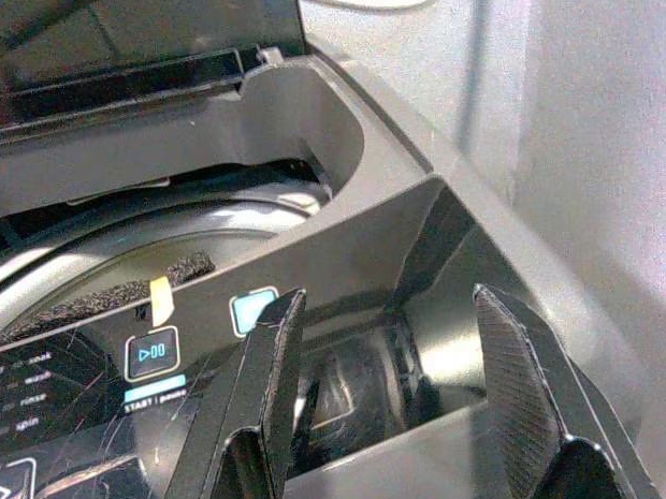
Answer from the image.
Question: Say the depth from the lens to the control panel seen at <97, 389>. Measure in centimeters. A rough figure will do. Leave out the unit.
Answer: 15

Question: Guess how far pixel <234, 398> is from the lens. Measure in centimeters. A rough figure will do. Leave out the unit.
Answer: 7

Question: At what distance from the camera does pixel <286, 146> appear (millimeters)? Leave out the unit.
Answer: 409

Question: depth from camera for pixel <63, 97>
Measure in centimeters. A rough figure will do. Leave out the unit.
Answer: 38

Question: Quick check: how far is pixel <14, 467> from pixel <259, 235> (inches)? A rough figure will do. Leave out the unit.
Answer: 13

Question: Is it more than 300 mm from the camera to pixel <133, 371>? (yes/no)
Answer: no

